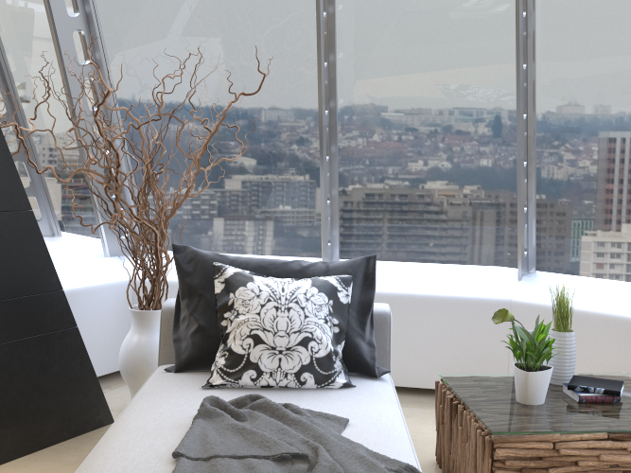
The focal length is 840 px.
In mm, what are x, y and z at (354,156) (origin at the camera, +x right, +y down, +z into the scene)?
(250, -514, 5384)

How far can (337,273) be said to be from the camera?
13.2 feet

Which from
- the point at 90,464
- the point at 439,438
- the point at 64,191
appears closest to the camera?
the point at 90,464

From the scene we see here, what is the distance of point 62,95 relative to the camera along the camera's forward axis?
526 cm

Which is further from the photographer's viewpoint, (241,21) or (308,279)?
(241,21)

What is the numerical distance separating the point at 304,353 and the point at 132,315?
1.46 metres

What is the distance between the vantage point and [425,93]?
202 inches

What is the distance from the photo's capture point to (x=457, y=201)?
5367 millimetres

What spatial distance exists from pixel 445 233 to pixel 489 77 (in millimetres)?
1056

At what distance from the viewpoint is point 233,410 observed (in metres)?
3.07

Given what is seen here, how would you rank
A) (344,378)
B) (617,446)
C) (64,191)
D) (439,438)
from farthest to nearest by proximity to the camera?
1. (64,191)
2. (439,438)
3. (344,378)
4. (617,446)

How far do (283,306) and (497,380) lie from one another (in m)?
1.09

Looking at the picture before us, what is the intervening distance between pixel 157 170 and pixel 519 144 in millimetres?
2403

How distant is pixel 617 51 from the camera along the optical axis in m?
4.57

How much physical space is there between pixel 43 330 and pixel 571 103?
3.16 meters

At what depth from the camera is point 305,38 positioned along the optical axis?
5.16 metres

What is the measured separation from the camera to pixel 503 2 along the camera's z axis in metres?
4.86

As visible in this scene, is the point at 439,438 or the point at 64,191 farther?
the point at 64,191

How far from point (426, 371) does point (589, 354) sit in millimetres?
984

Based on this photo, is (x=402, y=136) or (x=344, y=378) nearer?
(x=344, y=378)

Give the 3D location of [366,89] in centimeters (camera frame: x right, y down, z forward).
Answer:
(32, -92, 520)

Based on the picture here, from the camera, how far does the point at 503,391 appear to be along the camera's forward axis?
3.73 m

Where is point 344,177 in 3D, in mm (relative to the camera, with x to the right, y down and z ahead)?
(191, -385, 5448)
